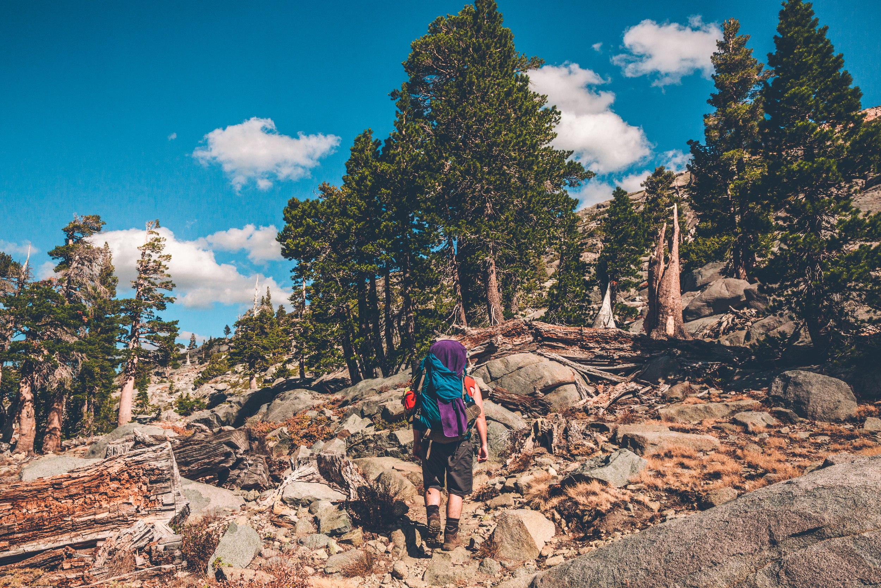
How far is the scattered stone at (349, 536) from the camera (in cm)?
549.6
